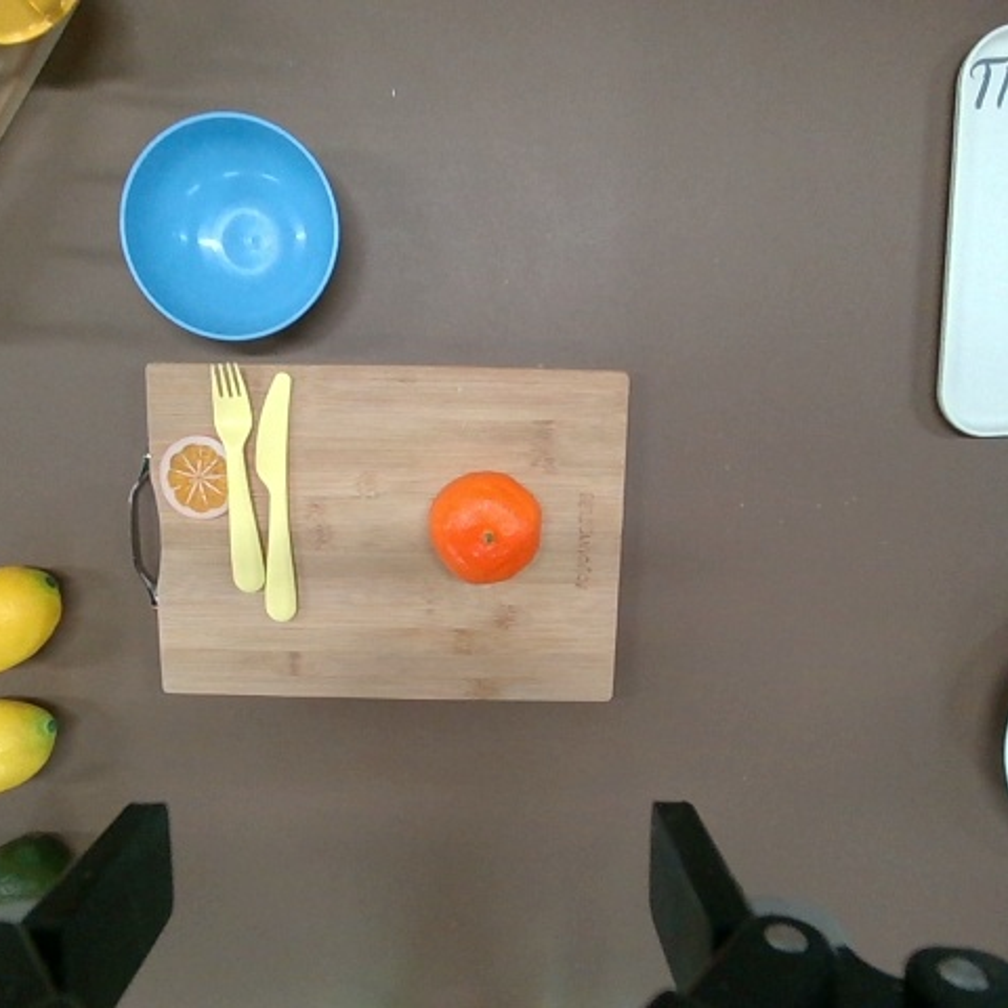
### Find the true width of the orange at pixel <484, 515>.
Maybe 7.1 cm.

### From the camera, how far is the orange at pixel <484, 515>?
51.2 cm or so.

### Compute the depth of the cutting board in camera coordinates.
It's roughly 58.4 cm from the lens.

